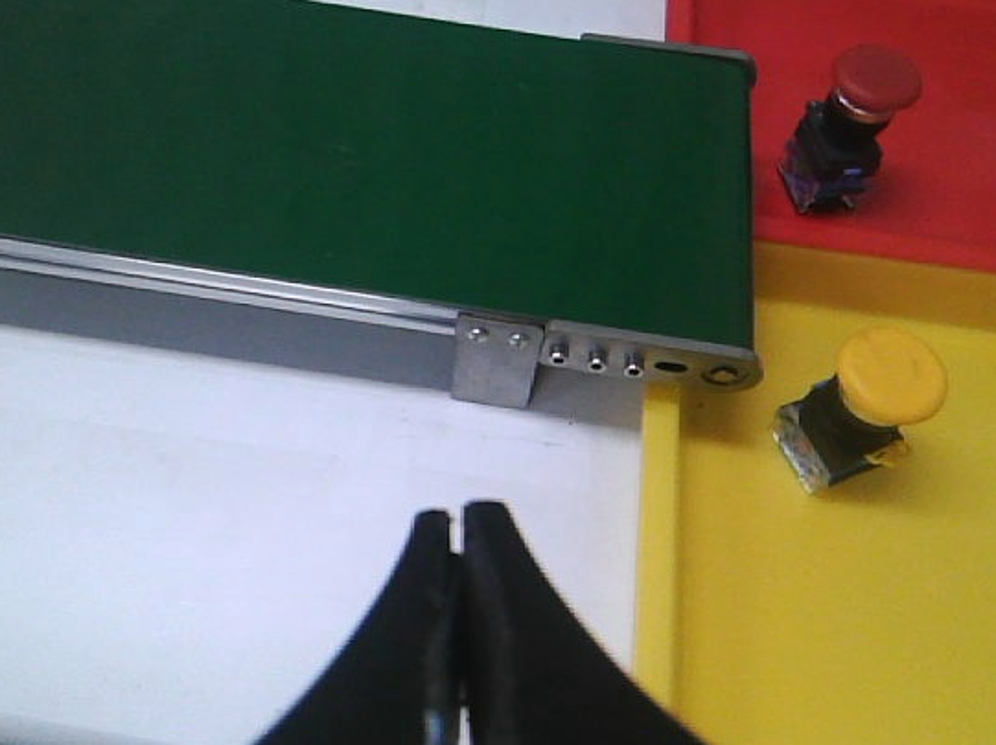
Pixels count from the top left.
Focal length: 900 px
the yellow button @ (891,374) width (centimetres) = 4
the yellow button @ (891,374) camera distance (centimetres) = 33
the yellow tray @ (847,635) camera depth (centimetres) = 35
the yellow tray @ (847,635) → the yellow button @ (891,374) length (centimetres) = 10
